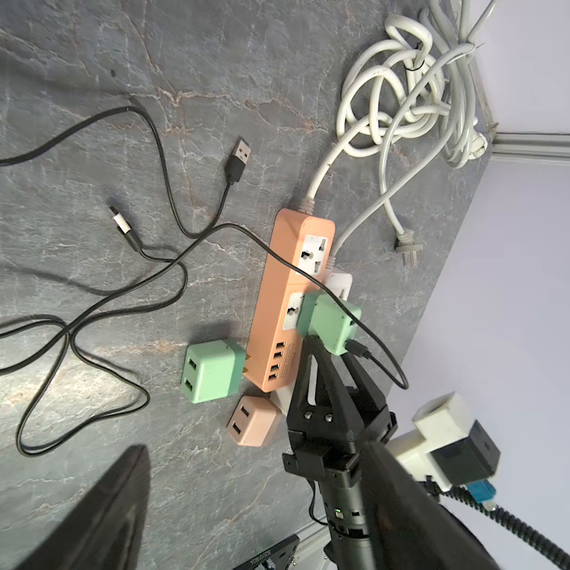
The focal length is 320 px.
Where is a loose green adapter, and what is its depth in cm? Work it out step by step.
Location: (213, 369)
Endpoints: (181, 376), (244, 365)
Size in the image = √((244 - 181)² + (376 - 365)²) = 64 px
Actual size ≈ 5.2 cm
Depth = focal length · actual size / size in the image = 320 · 5.2 / 64 = 26.0 cm
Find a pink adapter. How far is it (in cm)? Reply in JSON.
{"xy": [252, 422], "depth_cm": 31.6}
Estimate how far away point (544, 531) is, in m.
0.506
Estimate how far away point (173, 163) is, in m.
0.211
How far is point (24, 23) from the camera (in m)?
0.147
